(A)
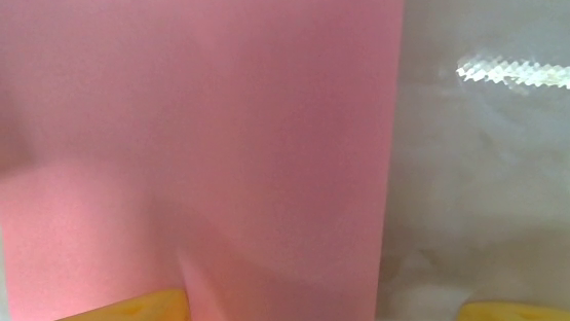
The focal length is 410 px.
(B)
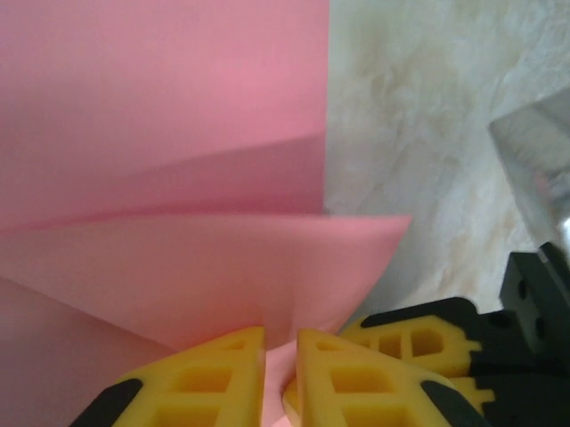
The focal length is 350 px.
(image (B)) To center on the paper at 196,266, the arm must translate left.
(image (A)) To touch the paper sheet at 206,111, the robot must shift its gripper 23 millimeters to the left, 47 millimeters up and 2 millimeters forward.
